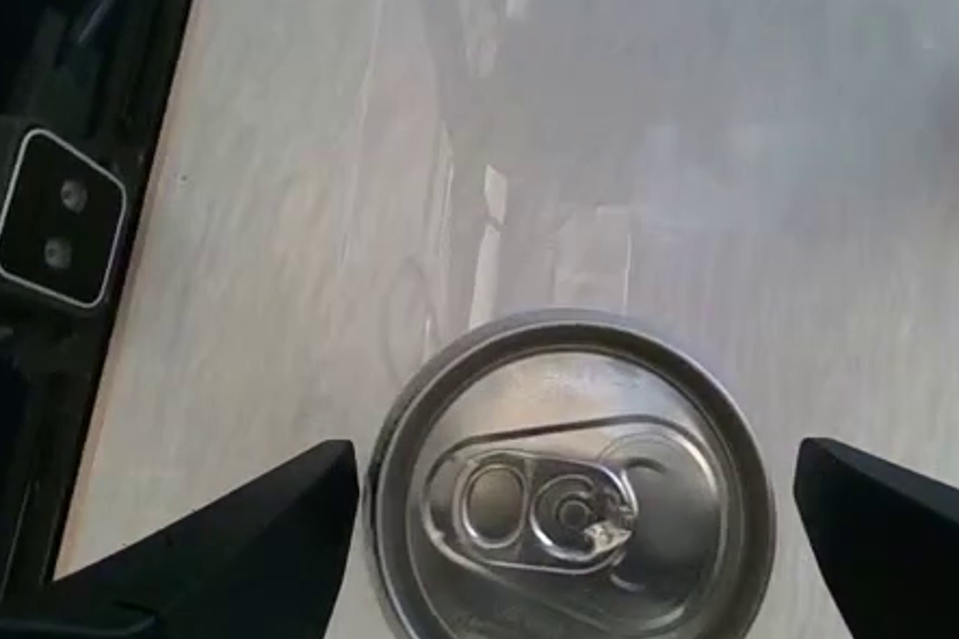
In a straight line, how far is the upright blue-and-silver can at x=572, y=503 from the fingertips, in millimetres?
About 19 mm.
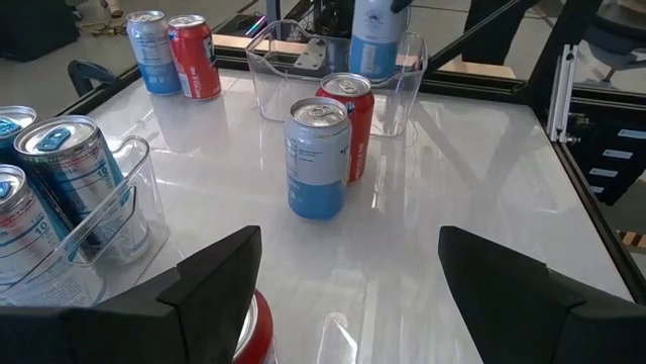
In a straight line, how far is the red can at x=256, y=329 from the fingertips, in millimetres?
About 85 mm.
